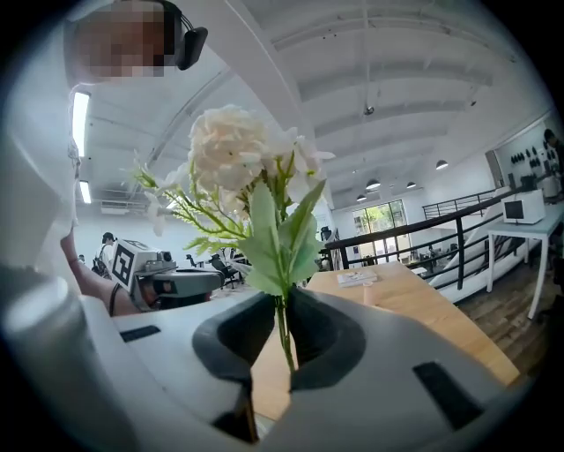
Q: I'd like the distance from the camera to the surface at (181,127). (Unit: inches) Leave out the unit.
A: 67.4
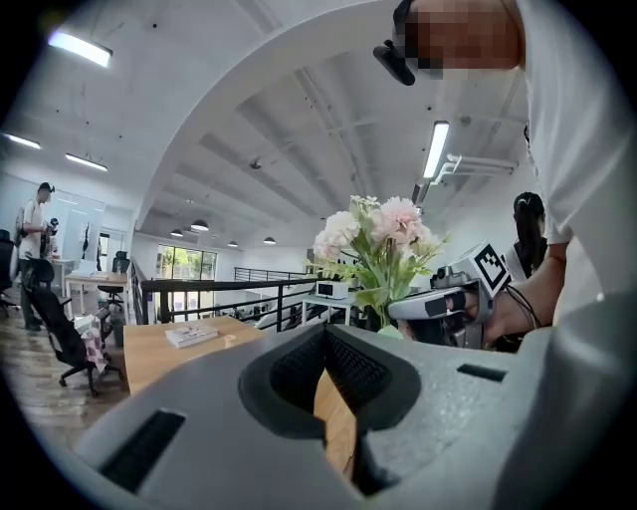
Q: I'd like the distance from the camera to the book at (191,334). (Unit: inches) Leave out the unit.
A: 23.7
